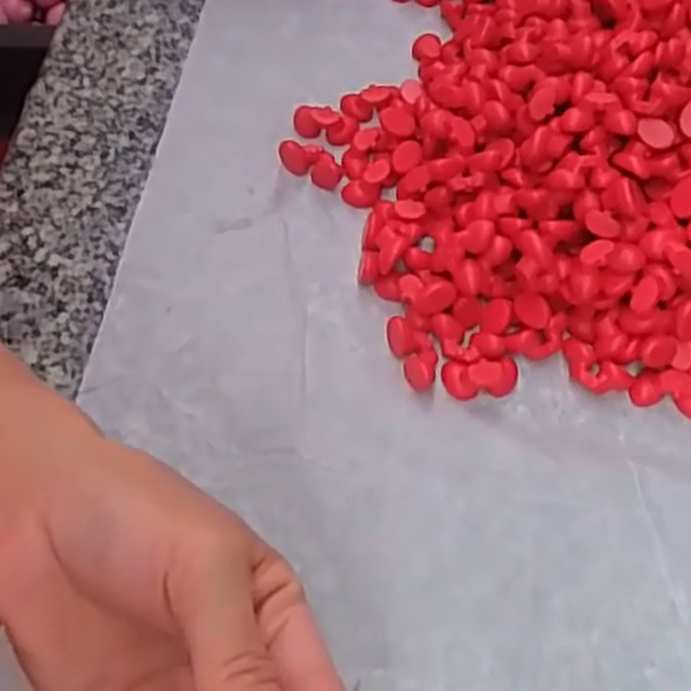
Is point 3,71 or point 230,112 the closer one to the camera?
point 230,112

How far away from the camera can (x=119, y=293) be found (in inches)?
14.30

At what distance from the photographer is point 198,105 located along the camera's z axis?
0.401 meters

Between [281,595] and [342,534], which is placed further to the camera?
[342,534]

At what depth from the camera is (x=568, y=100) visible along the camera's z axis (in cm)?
35.1

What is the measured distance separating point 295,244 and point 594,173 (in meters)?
0.133

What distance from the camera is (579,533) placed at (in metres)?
0.329

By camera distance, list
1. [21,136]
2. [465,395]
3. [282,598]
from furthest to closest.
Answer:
[21,136]
[465,395]
[282,598]

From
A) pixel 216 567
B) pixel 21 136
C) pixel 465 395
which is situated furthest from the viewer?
pixel 21 136

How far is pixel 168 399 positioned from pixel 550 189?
178mm

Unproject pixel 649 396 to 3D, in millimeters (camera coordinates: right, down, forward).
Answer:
(126, 20, 350)

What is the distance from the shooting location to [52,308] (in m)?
0.361

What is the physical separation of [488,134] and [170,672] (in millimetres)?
242

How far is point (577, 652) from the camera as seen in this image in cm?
31.9

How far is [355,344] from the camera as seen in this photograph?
14.10 inches

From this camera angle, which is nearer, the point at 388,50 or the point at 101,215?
the point at 101,215

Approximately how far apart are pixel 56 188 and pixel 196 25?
11.5 centimetres

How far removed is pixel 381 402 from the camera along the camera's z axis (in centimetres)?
34.8

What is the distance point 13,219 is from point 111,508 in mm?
195

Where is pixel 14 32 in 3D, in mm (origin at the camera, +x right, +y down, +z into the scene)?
(-228, -215, 564)

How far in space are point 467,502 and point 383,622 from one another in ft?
0.172

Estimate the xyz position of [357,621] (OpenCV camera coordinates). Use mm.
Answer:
(5, 97, 319)

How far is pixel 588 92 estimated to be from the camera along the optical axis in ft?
1.144
